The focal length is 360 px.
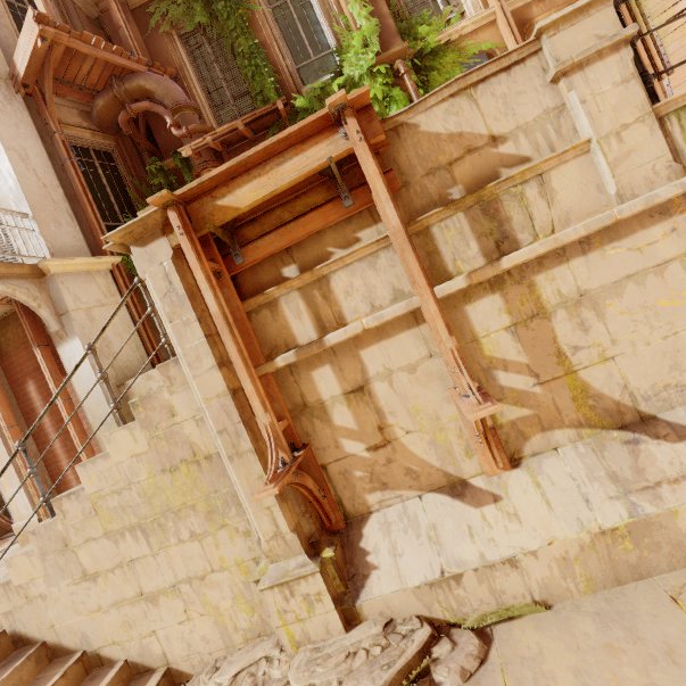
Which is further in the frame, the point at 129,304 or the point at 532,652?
the point at 129,304

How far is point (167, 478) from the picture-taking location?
3.95m

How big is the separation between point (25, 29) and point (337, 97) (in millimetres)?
7529

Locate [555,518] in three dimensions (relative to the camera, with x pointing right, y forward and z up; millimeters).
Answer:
(1847, 3163, -1521)

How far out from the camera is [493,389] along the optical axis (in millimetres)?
3457

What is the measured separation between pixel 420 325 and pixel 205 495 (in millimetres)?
2866

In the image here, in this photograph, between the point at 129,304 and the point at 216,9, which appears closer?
the point at 129,304

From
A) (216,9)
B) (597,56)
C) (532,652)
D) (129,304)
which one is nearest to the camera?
(532,652)

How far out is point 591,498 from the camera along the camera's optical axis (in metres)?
3.14

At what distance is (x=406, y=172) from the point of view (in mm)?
3466

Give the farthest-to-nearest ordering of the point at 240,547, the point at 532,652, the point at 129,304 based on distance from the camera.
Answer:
1. the point at 129,304
2. the point at 240,547
3. the point at 532,652

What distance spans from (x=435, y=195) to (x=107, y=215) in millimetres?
8047

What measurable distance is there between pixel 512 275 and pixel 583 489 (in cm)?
199

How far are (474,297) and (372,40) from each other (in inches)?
302

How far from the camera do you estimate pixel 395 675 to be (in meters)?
2.92

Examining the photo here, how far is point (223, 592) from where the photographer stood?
395 centimetres

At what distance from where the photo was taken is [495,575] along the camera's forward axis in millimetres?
3178

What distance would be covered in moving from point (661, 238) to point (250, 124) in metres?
7.08

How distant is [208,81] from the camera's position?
9.11m

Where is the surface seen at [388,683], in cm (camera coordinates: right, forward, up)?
(36, 288, -267)

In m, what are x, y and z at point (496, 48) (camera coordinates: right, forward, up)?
(3.47, 8.13, 6.66)

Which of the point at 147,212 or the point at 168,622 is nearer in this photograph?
the point at 147,212

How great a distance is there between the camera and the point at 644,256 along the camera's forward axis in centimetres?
317
